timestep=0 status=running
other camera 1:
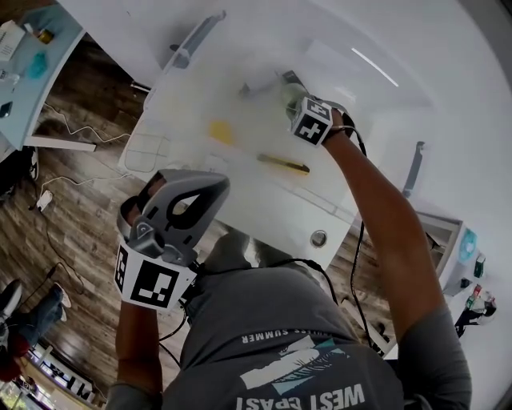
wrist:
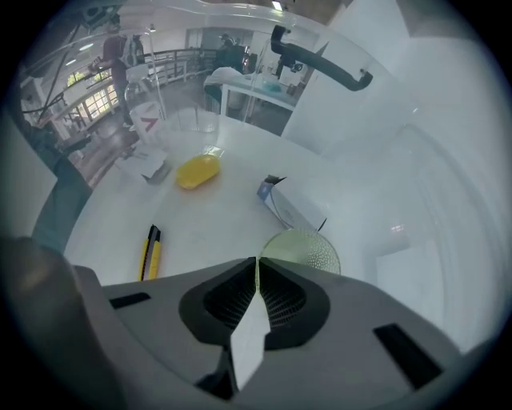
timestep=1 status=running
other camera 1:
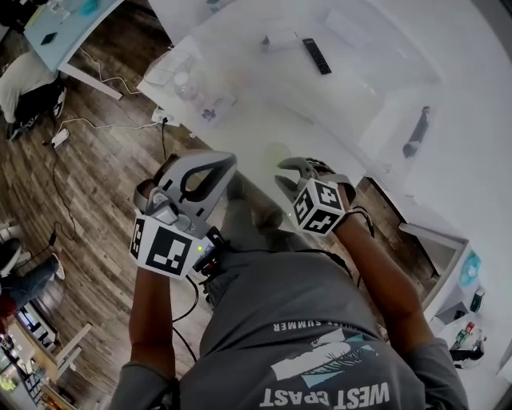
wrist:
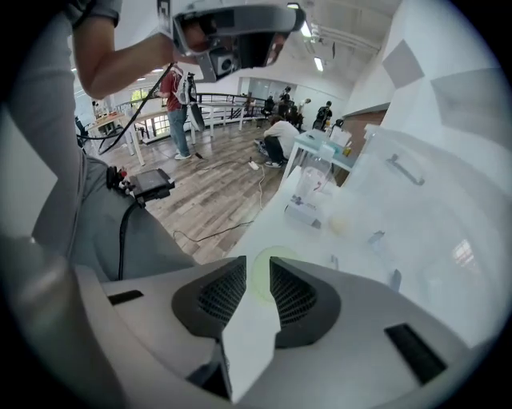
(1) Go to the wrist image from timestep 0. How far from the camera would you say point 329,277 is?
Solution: Roughly 6.9 centimetres from the viewpoint.
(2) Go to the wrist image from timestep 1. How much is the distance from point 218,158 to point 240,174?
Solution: I get 54.6 centimetres.
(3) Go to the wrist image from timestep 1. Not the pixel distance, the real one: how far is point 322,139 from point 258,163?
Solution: Approximately 102.5 centimetres.
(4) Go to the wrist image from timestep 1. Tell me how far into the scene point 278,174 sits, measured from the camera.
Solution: Its depth is about 180.1 centimetres.
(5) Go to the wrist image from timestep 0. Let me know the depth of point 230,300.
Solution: Approximately 6.8 centimetres.
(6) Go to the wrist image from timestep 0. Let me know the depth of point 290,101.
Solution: Estimated at 69.4 centimetres.
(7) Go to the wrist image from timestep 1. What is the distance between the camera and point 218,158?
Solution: Depth: 182.2 centimetres.
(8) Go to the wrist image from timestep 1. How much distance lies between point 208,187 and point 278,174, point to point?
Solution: Around 103.8 centimetres.
